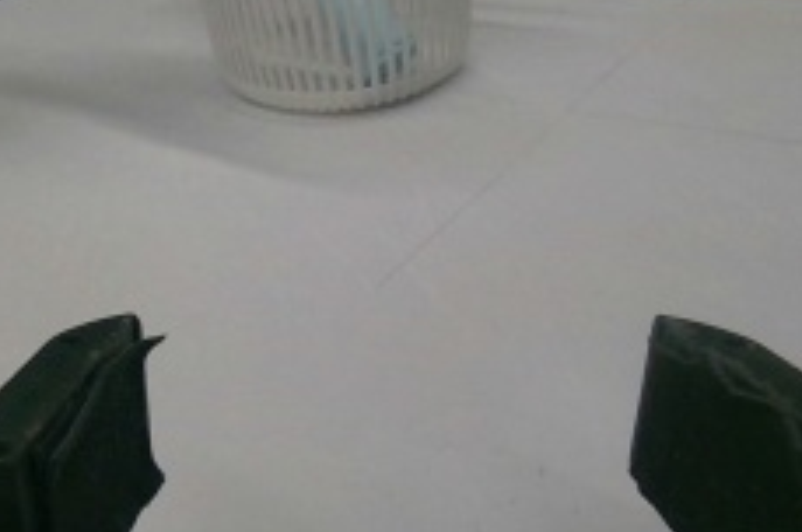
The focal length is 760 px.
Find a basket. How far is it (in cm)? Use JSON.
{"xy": [327, 12], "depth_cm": 29.9}
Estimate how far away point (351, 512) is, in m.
0.174
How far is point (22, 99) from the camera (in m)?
0.417
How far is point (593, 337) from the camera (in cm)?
20.5
